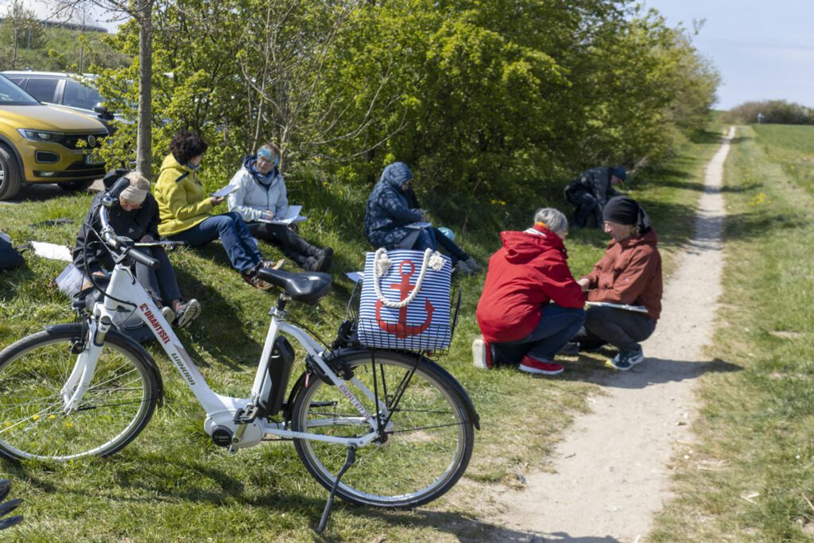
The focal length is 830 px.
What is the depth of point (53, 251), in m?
6.684
